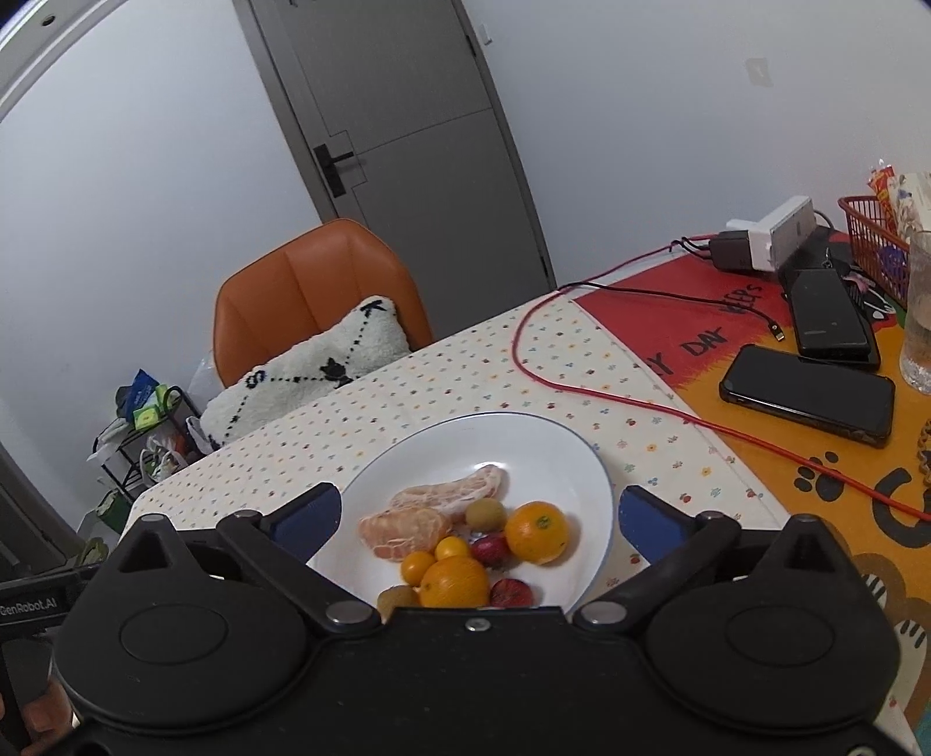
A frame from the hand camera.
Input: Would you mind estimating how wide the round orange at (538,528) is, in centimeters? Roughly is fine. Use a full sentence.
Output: Side to side, the width of the round orange at (538,528) is about 4 centimeters.
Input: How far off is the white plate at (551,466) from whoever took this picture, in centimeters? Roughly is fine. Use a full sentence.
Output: The white plate at (551,466) is at a depth of 31 centimeters.
